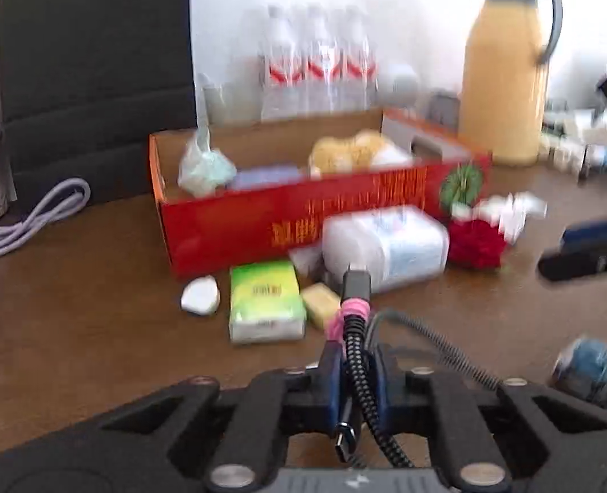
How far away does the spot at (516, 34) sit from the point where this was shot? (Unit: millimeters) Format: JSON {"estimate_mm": 510}
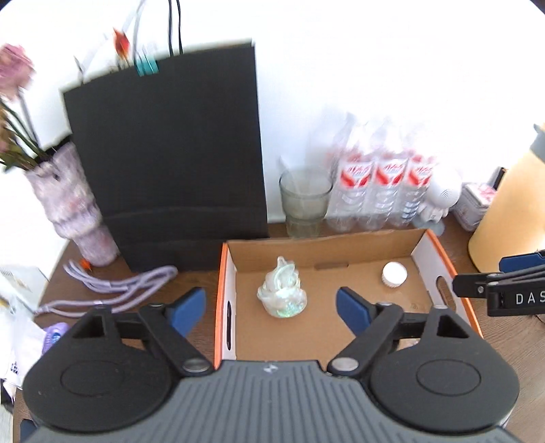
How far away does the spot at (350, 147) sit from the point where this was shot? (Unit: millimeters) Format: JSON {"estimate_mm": 350}
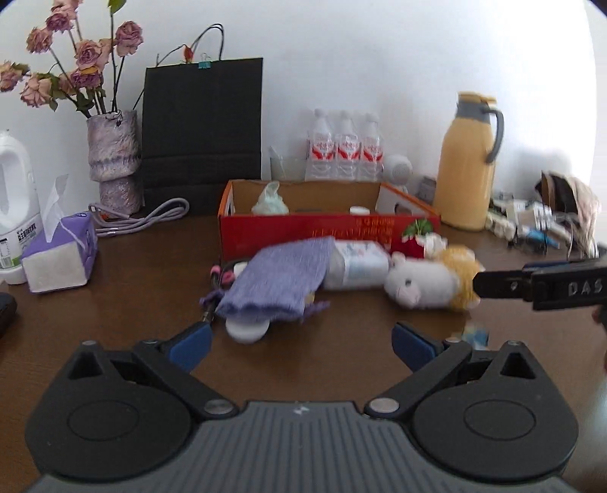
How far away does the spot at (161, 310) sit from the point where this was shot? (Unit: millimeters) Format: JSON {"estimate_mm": 278}
